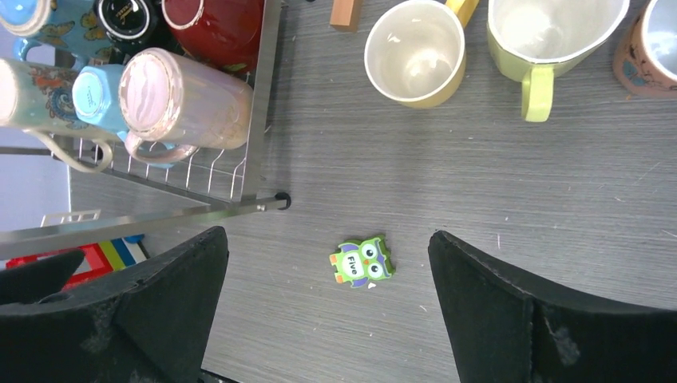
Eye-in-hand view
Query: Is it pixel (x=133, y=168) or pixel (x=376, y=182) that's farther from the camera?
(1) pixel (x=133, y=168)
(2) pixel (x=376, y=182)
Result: (1) pixel (x=133, y=168)
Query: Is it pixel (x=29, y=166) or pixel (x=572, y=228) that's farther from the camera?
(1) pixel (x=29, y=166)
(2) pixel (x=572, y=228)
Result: (1) pixel (x=29, y=166)
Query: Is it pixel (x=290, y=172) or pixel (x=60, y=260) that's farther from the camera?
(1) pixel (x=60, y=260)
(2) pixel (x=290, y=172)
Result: (2) pixel (x=290, y=172)
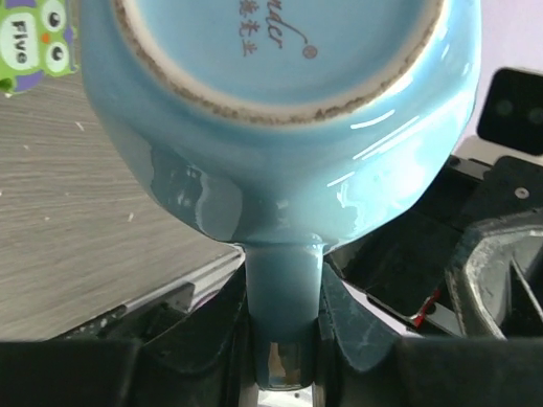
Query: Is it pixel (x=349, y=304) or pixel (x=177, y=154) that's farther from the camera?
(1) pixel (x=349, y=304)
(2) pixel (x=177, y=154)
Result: (1) pixel (x=349, y=304)
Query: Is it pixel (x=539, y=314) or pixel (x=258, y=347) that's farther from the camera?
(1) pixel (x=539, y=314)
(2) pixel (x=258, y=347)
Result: (1) pixel (x=539, y=314)
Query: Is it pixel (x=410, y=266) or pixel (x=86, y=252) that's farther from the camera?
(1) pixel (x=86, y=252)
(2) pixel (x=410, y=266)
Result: (1) pixel (x=86, y=252)
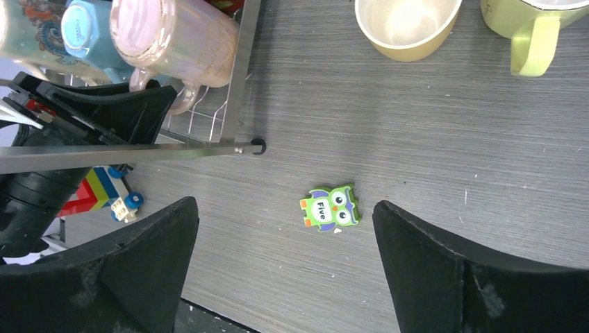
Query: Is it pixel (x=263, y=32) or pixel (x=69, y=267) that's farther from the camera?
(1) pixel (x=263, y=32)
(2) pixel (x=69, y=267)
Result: (1) pixel (x=263, y=32)
